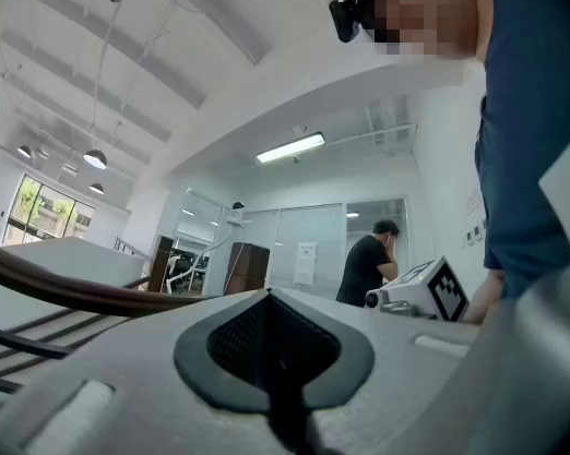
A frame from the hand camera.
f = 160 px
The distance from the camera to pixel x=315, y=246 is 2.64m.
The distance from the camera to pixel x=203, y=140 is 1.46m.
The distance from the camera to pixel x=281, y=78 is 1.05m.
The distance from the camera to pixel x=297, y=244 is 2.80m.
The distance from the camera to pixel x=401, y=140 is 2.28m.
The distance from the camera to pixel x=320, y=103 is 0.86m.
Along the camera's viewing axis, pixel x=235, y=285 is 0.73m out.
